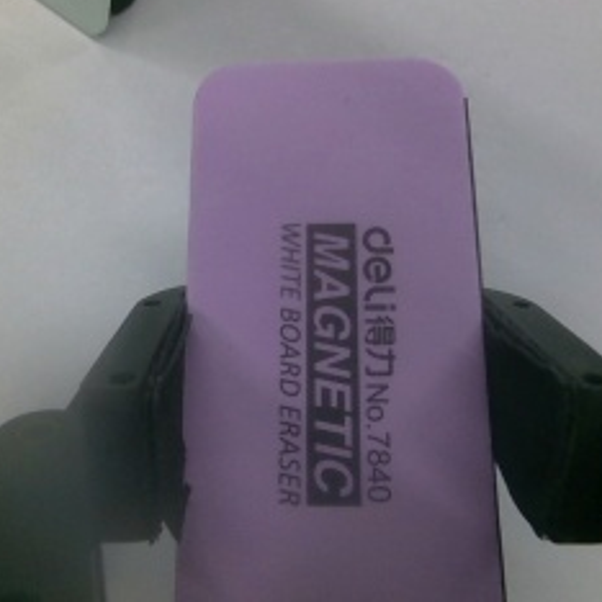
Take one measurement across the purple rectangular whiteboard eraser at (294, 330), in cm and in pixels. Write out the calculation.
True size ≈ 4.5 cm
Endpoints: (191, 330), (479, 330)
Size in the image = 479 - 191 = 288 px
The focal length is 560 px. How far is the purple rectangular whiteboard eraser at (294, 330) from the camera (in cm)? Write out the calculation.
Depth = focal length × true size / size in the image = 560 × 4.5 / 288 = 8.8 cm
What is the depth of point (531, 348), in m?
0.08
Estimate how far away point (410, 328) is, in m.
0.09
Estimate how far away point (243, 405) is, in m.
0.09
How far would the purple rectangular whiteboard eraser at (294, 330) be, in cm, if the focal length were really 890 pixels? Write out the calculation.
Depth = focal length × true size / size in the image = 890 × 4.5 / 288 = 13.9 cm
